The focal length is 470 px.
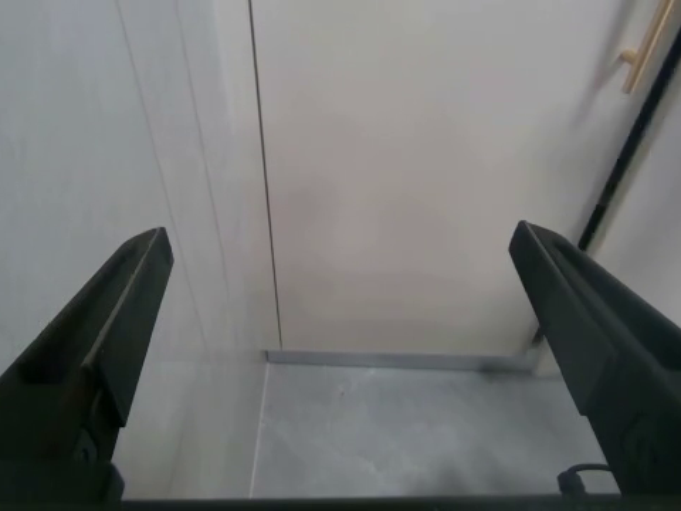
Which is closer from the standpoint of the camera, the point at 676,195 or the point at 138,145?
the point at 138,145

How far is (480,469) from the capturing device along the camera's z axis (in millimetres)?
732

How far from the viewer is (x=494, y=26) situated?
0.43 m

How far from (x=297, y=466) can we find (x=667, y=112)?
66.2 centimetres

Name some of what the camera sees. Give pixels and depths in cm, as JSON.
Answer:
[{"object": "cabinet", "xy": [426, 169], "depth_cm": 53.0}]

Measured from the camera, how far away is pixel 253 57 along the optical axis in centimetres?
45.4

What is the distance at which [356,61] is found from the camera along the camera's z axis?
1.489 ft

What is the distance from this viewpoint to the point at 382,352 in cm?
76.1

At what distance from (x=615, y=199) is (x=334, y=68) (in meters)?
0.38

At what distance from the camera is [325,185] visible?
54.0 cm

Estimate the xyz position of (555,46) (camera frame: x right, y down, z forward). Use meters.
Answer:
(0.200, -0.195, 0.447)

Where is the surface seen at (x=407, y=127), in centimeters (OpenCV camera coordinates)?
(7.0, -13.5, 49.4)

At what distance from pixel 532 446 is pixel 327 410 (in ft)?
1.10

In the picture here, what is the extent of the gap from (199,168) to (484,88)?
29.0 centimetres

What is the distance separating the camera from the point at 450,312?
0.70 m

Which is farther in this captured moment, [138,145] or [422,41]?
[422,41]

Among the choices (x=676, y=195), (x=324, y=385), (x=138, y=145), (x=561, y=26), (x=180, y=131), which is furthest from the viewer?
(x=324, y=385)

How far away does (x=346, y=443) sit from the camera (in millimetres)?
747
